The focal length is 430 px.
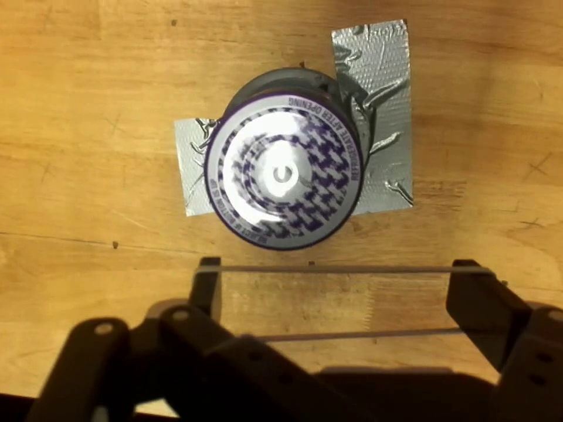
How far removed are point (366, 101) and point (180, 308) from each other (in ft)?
0.735

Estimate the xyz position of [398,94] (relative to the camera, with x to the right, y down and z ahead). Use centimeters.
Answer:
(7.8, -7.8, 29.5)

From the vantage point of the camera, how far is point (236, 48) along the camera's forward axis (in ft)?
0.957

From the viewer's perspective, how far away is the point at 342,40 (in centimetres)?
28.8

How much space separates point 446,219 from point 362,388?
24.6 cm

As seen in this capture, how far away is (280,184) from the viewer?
169 millimetres

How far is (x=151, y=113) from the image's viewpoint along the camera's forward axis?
1.000 ft

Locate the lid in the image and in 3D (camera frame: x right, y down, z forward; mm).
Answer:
(282,170), at (0, -16, 168)

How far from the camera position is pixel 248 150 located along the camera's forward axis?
0.549 ft

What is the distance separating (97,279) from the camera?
337 mm

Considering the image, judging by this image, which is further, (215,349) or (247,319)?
(247,319)

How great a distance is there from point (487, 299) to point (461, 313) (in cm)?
1.9

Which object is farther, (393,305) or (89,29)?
(393,305)

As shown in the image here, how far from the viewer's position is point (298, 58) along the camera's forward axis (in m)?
0.292

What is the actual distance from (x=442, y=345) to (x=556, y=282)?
0.300 feet

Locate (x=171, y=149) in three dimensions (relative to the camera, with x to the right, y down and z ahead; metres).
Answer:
(-0.080, -0.045, 0.310)

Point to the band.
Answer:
(312, 269)

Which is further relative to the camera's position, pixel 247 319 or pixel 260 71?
pixel 247 319

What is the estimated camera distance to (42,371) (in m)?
0.357
